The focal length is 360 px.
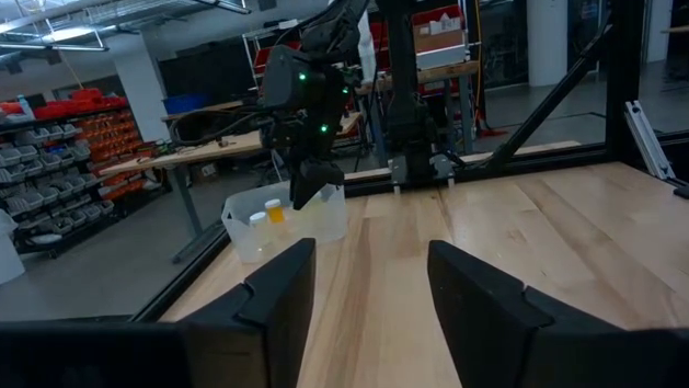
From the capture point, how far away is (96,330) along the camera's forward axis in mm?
34

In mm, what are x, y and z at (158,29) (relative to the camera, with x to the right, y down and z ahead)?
(-2530, -2240, 4811)

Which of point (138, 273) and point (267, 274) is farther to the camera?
point (138, 273)

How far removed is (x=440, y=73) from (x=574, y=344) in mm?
2183

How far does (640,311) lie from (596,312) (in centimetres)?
3.5

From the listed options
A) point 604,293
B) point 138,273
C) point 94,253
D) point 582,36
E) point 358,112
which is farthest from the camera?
point 582,36

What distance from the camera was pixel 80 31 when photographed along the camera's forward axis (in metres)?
4.696

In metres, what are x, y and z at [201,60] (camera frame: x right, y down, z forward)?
(-1.771, -1.643, 4.381)

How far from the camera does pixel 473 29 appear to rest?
151.18 inches

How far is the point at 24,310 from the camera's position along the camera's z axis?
8.024 feet

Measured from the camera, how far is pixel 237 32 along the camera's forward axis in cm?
464.0

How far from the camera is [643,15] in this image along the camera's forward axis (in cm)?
56.9

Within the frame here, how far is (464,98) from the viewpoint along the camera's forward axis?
2.333 meters

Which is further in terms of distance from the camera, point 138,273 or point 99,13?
point 99,13

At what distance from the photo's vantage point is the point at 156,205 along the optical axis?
14.518 ft

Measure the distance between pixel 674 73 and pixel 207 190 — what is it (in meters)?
5.924

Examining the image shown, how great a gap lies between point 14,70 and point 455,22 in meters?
5.304

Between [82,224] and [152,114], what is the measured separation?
5.942ft

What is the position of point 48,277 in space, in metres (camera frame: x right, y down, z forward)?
(-2.454, 0.696, 2.917)

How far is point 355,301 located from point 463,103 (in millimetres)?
2211

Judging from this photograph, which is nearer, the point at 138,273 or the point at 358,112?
the point at 358,112

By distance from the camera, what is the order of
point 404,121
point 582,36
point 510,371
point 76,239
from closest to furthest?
point 510,371 < point 404,121 < point 76,239 < point 582,36

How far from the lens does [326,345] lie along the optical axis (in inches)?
13.94
